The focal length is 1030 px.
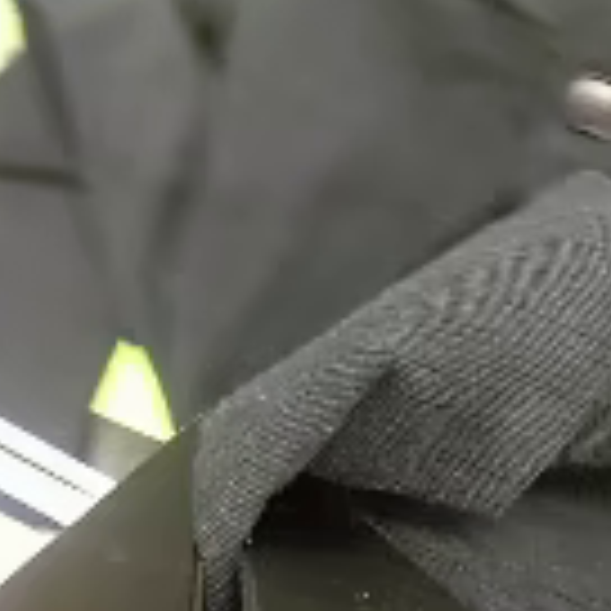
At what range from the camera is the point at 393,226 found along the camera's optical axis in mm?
431

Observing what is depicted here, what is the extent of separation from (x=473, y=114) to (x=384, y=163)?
4.0cm

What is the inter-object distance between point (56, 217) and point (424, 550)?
34.0 centimetres

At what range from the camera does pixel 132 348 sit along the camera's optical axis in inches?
19.28

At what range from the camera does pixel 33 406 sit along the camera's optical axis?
50.5 centimetres

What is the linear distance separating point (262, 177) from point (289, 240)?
29 mm

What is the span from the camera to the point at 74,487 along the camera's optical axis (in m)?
0.50

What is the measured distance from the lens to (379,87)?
1.421ft

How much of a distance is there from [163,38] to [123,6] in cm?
3.1

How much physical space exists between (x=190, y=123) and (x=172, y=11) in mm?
58

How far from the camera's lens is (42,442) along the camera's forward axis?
0.51 m

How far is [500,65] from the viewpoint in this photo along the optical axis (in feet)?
1.39

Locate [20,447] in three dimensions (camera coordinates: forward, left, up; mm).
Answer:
(508, 144, -71)

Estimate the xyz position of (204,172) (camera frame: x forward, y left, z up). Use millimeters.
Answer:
(449, 44, 58)

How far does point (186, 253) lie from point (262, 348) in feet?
0.18

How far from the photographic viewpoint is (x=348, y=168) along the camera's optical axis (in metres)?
0.43

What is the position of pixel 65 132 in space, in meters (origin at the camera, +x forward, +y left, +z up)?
(0.485, 0.114, 0.083)

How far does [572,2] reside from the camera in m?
0.42
